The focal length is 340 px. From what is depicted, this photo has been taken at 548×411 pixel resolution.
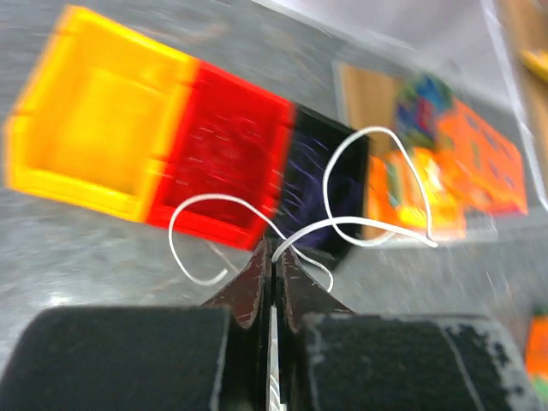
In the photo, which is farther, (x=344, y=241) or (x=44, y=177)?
(x=344, y=241)

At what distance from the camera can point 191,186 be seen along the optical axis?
1.201 feet

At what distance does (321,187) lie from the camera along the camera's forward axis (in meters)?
0.465

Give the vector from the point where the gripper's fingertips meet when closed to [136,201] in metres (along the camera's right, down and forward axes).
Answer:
(-0.138, -0.024, 0.179)

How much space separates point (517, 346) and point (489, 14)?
1.805 ft

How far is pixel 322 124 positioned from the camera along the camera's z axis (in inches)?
16.33

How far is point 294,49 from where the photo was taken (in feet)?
1.720

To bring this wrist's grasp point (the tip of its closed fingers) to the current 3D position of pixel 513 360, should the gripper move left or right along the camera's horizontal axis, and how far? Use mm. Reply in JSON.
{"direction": "right", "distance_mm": 24}

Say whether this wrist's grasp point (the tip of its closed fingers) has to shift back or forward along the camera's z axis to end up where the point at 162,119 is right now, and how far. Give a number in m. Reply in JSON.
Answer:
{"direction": "forward", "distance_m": 0.183}

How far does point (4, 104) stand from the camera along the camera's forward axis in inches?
13.50

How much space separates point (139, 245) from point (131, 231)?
0.017 m

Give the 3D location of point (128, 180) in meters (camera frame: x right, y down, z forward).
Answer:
(-0.169, -0.029, 0.373)

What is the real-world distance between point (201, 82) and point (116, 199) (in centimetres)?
15.2

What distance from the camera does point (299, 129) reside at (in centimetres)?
43.5

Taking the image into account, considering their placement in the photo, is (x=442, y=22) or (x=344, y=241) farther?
(x=442, y=22)

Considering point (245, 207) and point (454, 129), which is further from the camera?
point (454, 129)

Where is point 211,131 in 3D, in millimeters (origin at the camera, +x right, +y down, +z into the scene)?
(-77, -84, 377)

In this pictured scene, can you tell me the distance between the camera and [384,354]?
3.1 cm

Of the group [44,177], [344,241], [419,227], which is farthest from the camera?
[419,227]

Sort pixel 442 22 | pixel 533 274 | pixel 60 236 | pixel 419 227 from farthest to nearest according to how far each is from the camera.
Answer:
1. pixel 533 274
2. pixel 442 22
3. pixel 419 227
4. pixel 60 236

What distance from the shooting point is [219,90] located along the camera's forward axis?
376 millimetres

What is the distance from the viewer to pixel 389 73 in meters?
0.592

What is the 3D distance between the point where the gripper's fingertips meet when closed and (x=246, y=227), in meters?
0.231

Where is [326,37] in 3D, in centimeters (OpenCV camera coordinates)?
(7.9, -28.4, 56.1)

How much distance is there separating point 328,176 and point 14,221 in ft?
1.190

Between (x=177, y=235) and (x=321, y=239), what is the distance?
6.95 inches

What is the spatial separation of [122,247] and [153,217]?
0.055 m
